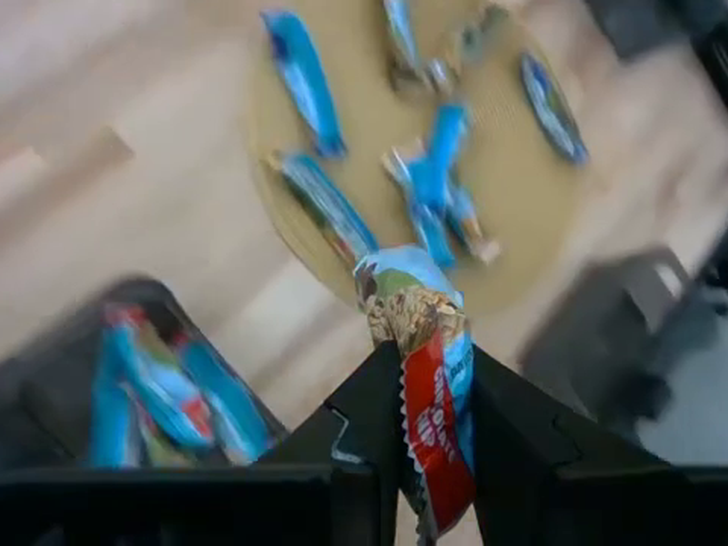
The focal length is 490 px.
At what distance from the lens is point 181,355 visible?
368 millimetres

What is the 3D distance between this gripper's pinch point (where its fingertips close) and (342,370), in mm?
357

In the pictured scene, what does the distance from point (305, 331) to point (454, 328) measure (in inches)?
14.21

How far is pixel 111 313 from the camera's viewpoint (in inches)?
13.13

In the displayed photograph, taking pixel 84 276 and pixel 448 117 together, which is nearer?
pixel 84 276

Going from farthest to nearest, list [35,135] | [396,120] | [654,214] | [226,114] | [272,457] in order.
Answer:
1. [654,214]
2. [396,120]
3. [226,114]
4. [35,135]
5. [272,457]

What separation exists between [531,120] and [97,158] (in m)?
0.443

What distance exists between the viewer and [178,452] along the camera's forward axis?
0.366 meters

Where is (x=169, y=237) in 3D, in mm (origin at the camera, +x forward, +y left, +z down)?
(408, 159, -29)

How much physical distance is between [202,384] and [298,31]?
0.301m

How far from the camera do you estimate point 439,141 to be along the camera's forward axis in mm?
467

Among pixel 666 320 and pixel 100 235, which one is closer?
pixel 100 235

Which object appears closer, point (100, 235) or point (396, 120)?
point (100, 235)

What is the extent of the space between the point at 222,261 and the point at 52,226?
12.6 cm

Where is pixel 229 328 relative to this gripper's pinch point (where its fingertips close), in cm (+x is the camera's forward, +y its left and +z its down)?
(31.3, 12.8, 2.7)

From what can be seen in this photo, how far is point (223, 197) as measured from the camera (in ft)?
1.400

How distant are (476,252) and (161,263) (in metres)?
0.304

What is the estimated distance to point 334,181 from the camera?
0.462 m

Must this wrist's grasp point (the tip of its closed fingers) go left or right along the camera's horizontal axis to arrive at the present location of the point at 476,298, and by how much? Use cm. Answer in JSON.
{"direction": "right", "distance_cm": 10.5}

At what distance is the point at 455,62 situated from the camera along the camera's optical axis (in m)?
0.517

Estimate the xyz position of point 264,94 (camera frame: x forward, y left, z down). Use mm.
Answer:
(442, 88, -159)

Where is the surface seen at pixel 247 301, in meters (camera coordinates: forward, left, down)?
(0.429, 0.100, 0.024)

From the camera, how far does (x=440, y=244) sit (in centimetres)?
48.0

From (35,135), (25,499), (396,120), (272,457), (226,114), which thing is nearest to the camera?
(25,499)

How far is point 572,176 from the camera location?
22.76 inches

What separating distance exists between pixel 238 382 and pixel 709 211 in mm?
672

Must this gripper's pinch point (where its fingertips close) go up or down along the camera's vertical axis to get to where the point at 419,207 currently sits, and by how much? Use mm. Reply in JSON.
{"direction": "up", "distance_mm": 81}
